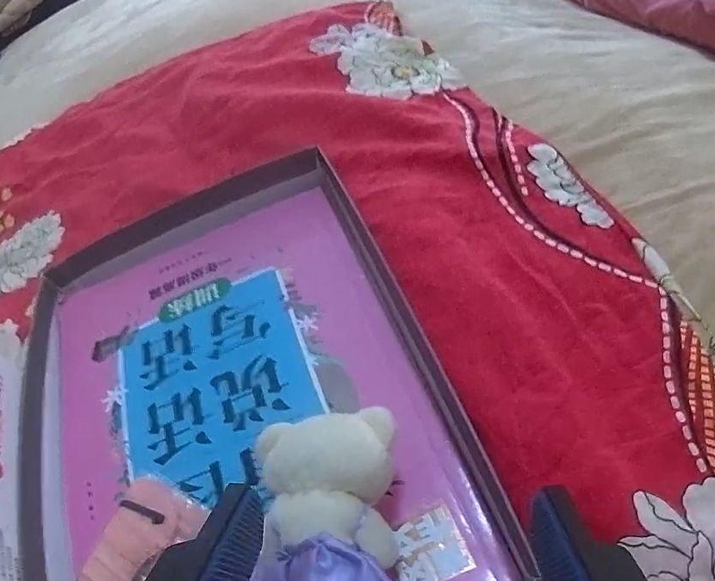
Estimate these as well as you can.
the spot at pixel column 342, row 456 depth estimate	194mm.
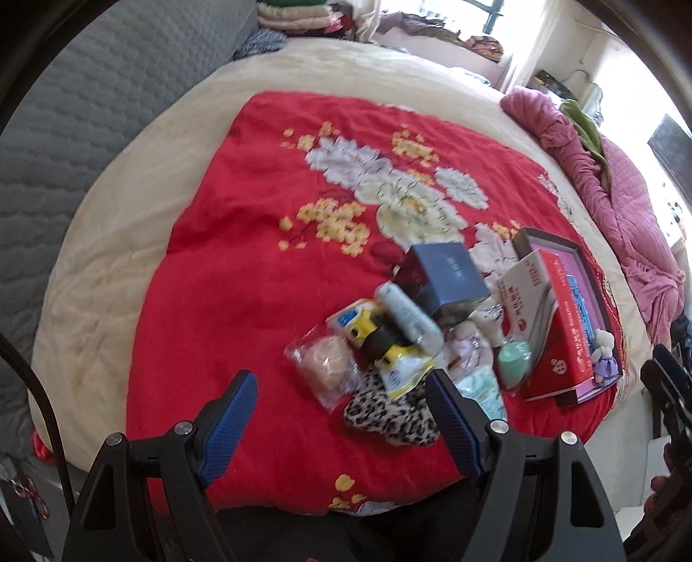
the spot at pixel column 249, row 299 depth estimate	254mm.
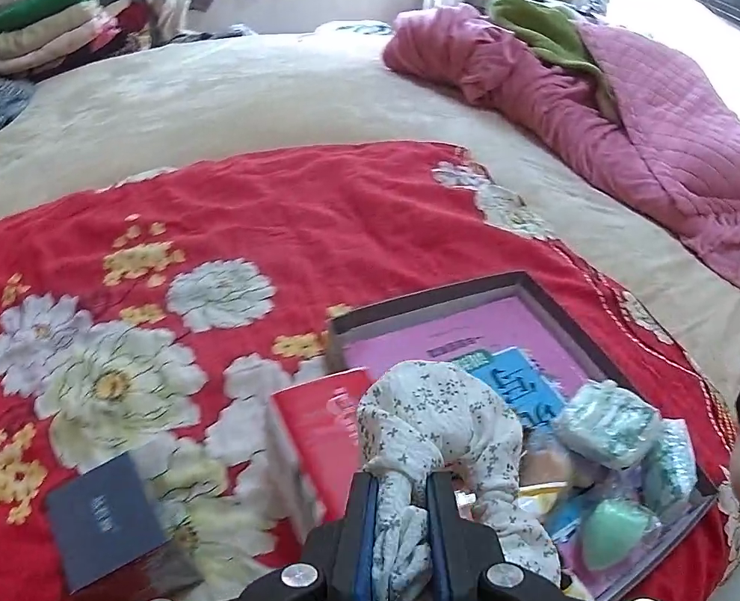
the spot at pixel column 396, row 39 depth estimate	1073mm.
